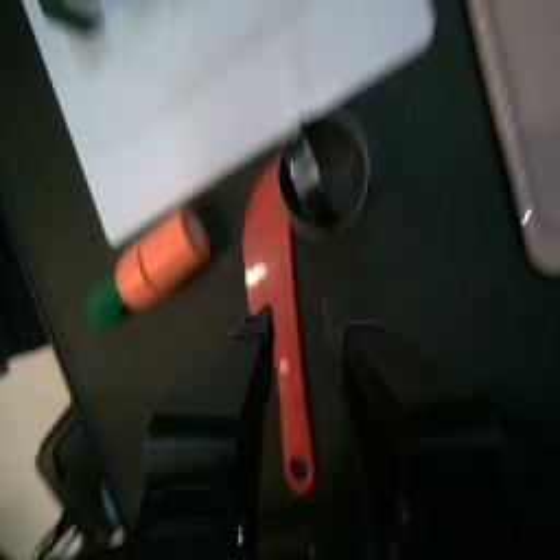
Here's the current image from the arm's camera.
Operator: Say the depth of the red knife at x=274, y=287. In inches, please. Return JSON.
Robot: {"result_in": 9.9}
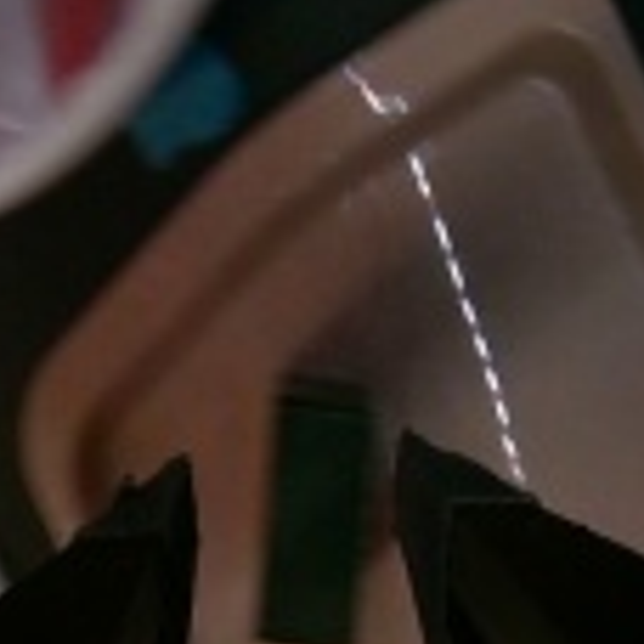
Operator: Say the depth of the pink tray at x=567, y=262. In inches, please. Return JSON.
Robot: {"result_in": 7.9}
